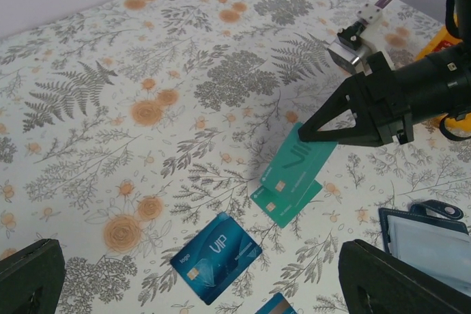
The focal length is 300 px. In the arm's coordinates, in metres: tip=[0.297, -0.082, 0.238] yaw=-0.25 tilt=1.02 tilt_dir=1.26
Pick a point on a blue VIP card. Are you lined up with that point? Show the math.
Blue VIP card: at (222, 250)
Spot straight below the gripper: below the picture
Error right in the picture ≈ 0.043 m
Error up in the picture ≈ 0.062 m
Picture right, in the arm's axes = (cos(yaw), sin(yaw)) = (cos(-0.25), sin(-0.25)) = (0.969, -0.247)
Picture up, in the arm's axes = (-sin(yaw), cos(yaw)) = (0.247, 0.969)
Move = error right × picture right + error up × picture up = 0.043 × (0.969, -0.247) + 0.062 × (0.247, 0.969) = (0.057, 0.049) m
Target = tip + move = (0.297, -0.082) + (0.057, 0.049) = (0.354, -0.033) m
Distance to move = √(0.057² + 0.049²) = 0.075 m
Lined up (within 0.02 m)? 0.075 ≥ 0.02, so no
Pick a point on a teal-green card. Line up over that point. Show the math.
Teal-green card: at (298, 160)
Spot straight below the gripper: below the picture
Error right in the picture ≈ 0.127 m
Error up in the picture ≈ 0.149 m
Picture right, in the arm's axes = (cos(yaw), sin(yaw)) = (cos(-0.25), sin(-0.25)) = (0.969, -0.247)
Picture up, in the arm's axes = (-sin(yaw), cos(yaw)) = (0.247, 0.969)
Move = error right × picture right + error up × picture up = 0.127 × (0.969, -0.247) + 0.149 × (0.247, 0.969) = (0.160, 0.113) m
Target = tip + move = (0.297, -0.082) + (0.160, 0.113) = (0.457, 0.031) m
Distance to move = √(0.160² + 0.113²) = 0.196 m
Lined up before the move (within 0.02 m)? 0.196 ≥ 0.02, so no
